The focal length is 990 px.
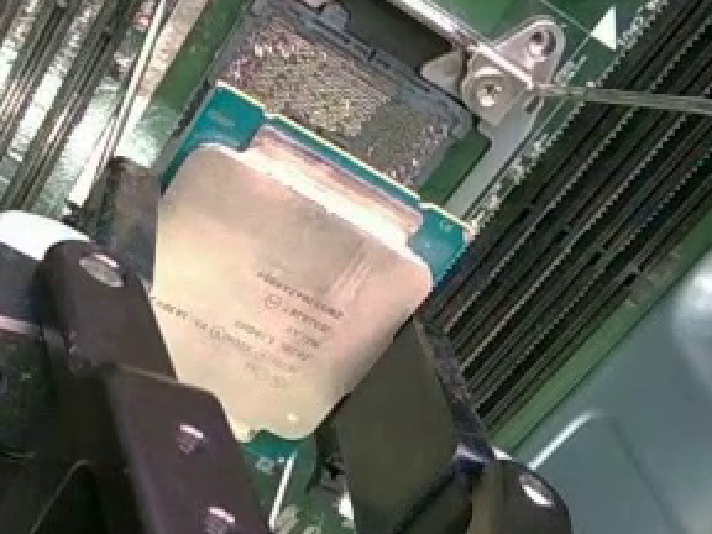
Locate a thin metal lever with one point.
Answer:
(703,105)

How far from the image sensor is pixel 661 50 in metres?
0.207

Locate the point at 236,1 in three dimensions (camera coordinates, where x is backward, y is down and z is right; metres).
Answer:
(-0.194, -0.051, -0.024)

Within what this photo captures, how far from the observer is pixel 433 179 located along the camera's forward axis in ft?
0.713

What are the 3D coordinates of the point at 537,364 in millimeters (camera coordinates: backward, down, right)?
(-242, 24, 42)

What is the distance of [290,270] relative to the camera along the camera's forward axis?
0.145m

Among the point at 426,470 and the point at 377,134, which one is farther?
the point at 377,134

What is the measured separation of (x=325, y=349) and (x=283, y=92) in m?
0.069

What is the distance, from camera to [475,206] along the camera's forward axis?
22.2cm

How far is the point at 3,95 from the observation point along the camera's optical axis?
19.4cm

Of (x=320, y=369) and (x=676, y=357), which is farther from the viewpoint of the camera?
(x=676, y=357)

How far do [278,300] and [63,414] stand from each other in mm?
60

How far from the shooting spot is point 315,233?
14.3 centimetres

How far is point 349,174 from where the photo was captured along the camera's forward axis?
0.148m

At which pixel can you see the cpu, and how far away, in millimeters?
(288, 295), 147 millimeters

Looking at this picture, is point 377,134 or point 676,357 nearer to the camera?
point 377,134

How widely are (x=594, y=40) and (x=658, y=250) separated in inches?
1.94

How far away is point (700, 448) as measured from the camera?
0.689 ft

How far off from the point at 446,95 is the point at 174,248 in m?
0.085
